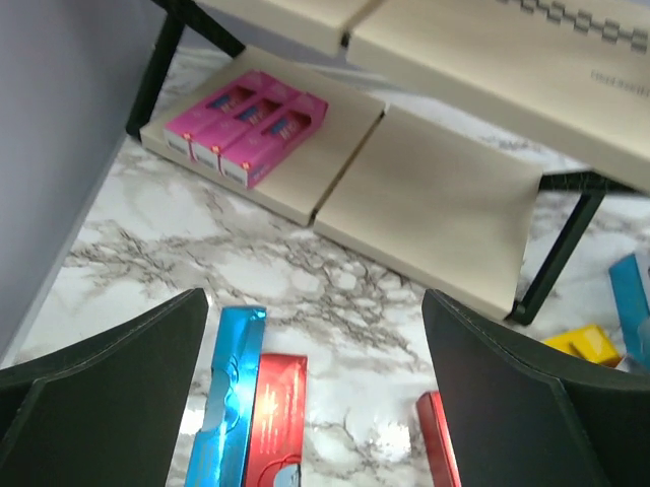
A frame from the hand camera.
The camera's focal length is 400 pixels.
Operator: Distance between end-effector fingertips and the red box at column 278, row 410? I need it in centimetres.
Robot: Approx. 19.8 cm.
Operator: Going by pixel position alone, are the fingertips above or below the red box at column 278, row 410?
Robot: Above.
